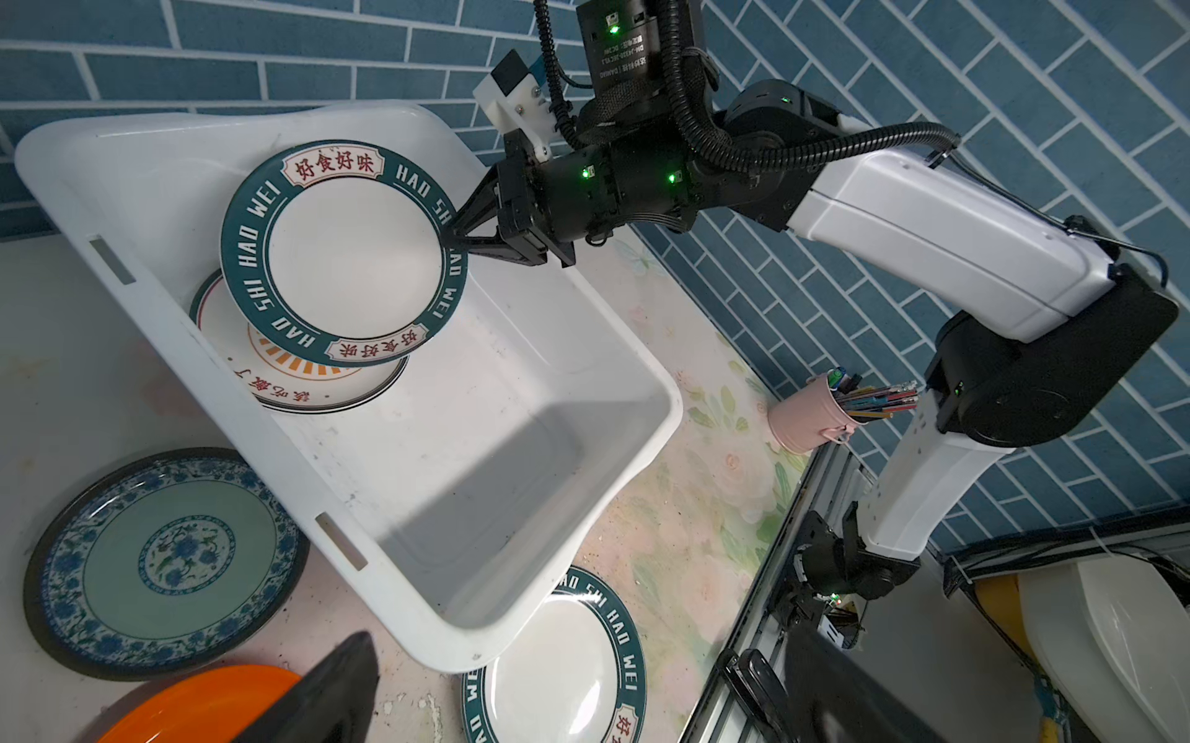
Is the pink cup broader than 0.23 meters? Return a boolean. -> false
With the teal-lettered plate near (559, 690) as the destination, does the pink cup travel closer to the camera or farther from the camera? -> closer
In the frame, is the teal-lettered plate near (559, 690) to the right or to the left of the small teal patterned plate near (167, 563)? -> right
Reply with right or left: which side of the pink cup is the teal-lettered plate near (559, 690) on in the image? -> left
Does the pink cup have to move farther from or closer to the camera to get to the small teal patterned plate near (167, 563)? -> closer
Direction in the image for moving the pink cup to the teal-lettered plate near (559, 690)? Answer up or down. -> down
